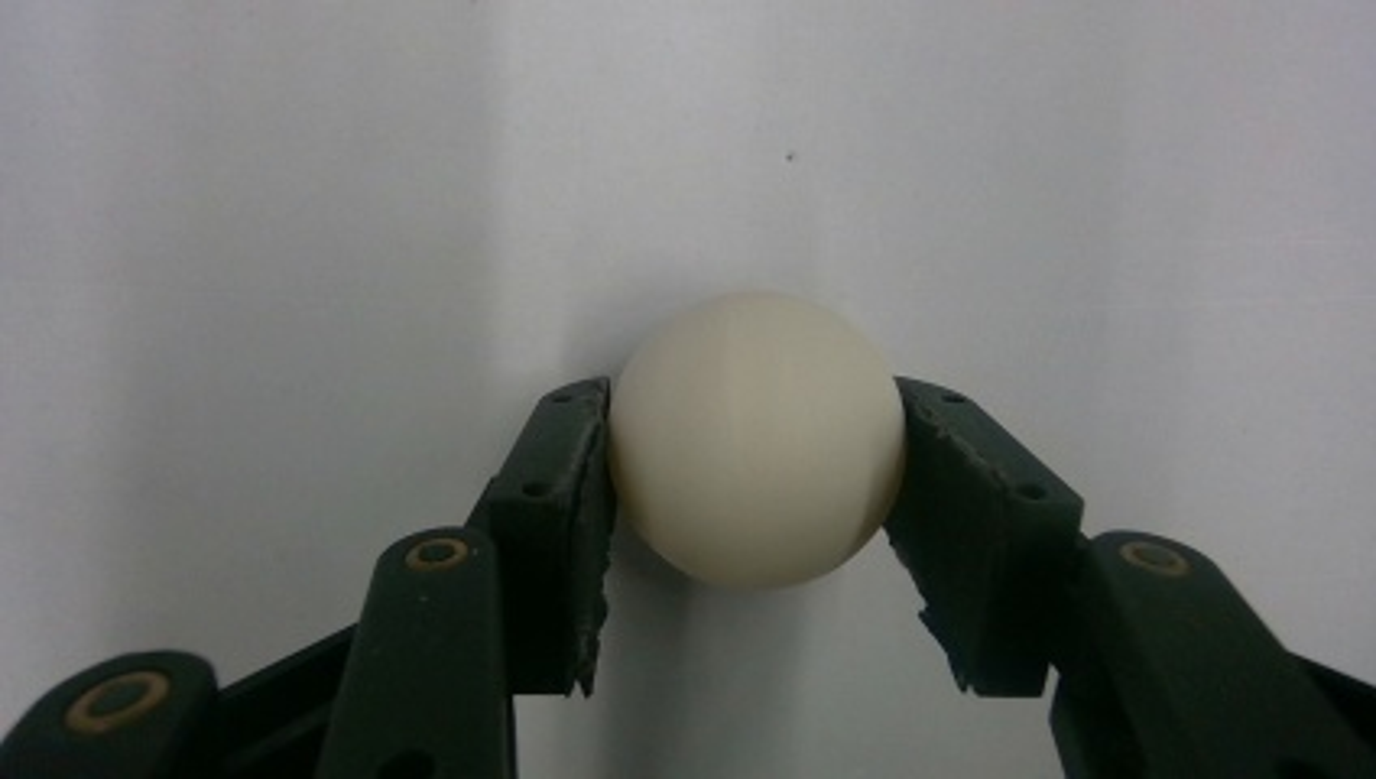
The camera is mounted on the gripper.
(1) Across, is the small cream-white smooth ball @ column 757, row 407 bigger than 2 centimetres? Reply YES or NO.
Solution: YES
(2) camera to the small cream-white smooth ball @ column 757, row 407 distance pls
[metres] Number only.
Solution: 0.08
